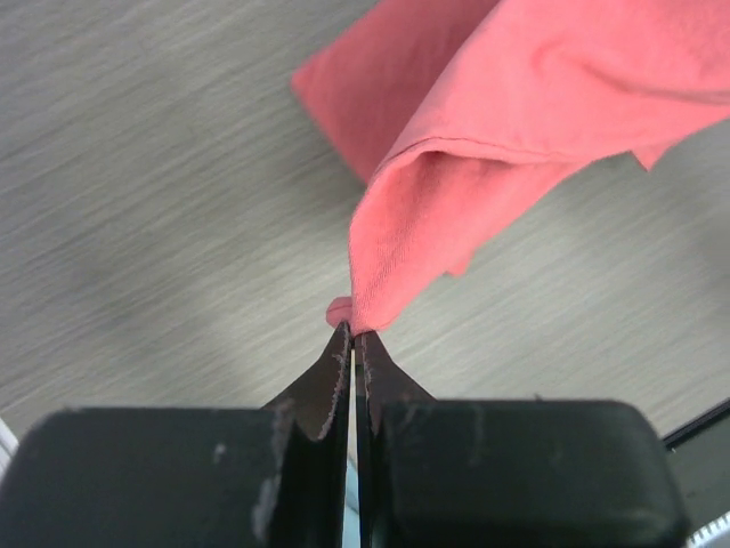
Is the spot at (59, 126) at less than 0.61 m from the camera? yes
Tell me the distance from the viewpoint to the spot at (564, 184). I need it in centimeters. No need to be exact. Somewhere near 42 cm.
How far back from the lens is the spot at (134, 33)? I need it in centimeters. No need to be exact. It's 35 cm away.
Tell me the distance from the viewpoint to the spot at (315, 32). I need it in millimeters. Roughly 370 mm from the viewpoint.
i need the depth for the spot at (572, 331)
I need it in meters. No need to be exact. Depth: 0.44 m.
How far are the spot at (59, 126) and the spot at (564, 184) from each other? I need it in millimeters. It comes to 437 mm.
